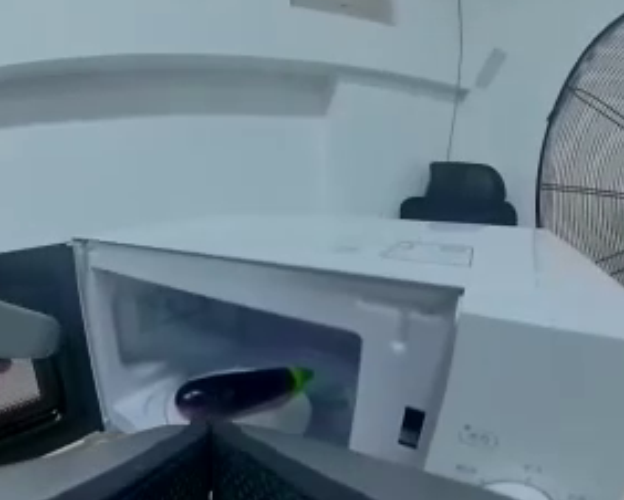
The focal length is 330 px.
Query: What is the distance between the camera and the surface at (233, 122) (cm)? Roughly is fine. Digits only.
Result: 113
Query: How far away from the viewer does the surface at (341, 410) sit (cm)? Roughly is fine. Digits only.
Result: 37
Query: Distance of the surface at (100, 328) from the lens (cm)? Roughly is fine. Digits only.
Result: 31
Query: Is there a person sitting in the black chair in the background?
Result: No, the black chair is empty.
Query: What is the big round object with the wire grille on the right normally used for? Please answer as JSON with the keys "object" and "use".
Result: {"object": "fan", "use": "moving air to cool a room"}
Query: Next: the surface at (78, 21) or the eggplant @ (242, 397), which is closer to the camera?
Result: eggplant @ (242, 397)
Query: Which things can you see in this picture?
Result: I can see an open white microwave with a dark purple eggplant inside, a black chair, a large fan, white walls and parts of a gripper.
